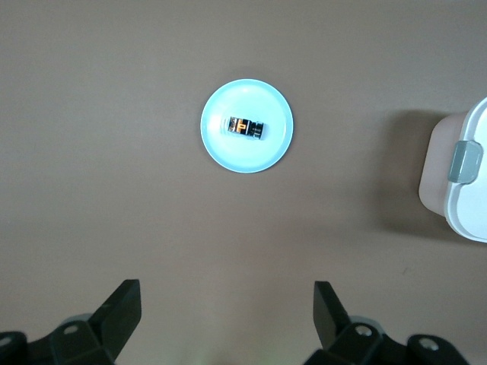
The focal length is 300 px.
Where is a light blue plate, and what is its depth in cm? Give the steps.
Pixel: (253, 100)
Endpoints: (246, 79), (246, 172)
Span in pixels = 172 - 79 = 93 px
Real span: about 18.5 cm
Depth = focal length * real span / span in pixels = 300 * 18.5 / 93 = 59.7 cm
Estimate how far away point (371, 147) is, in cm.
60.3
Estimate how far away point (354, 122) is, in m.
0.60
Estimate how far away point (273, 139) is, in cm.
60.3
